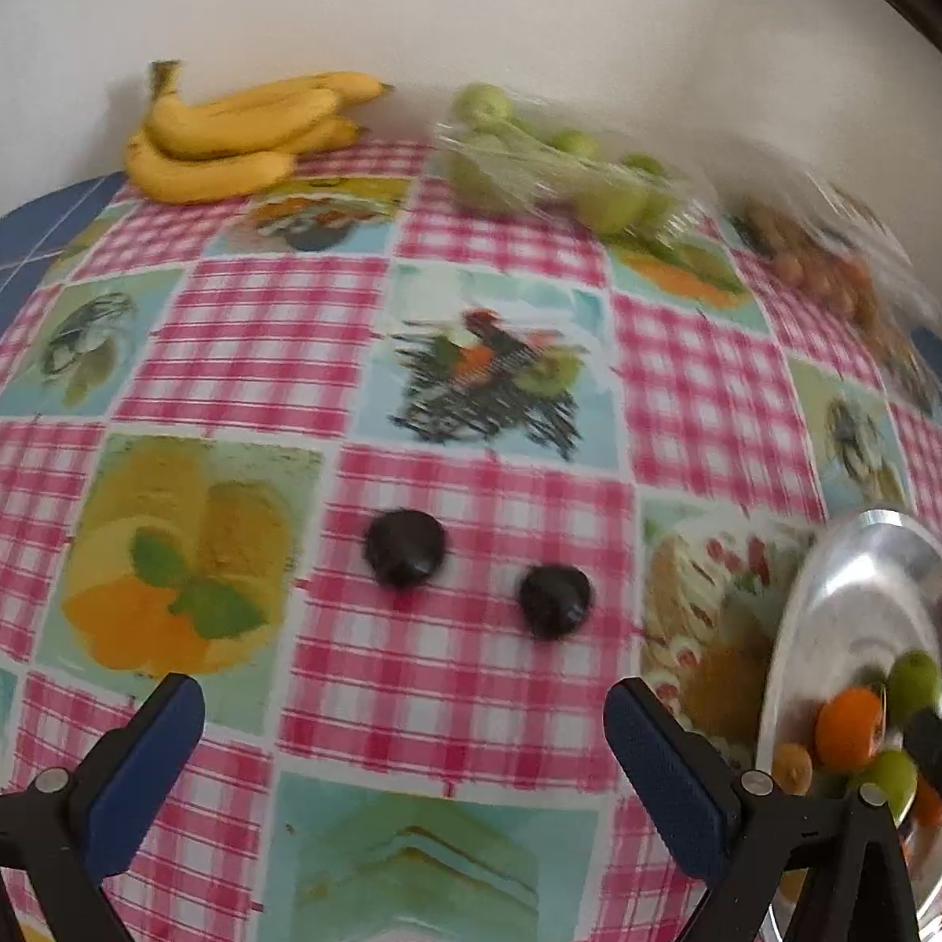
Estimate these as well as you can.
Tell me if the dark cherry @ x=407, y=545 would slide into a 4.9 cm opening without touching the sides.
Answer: Yes.
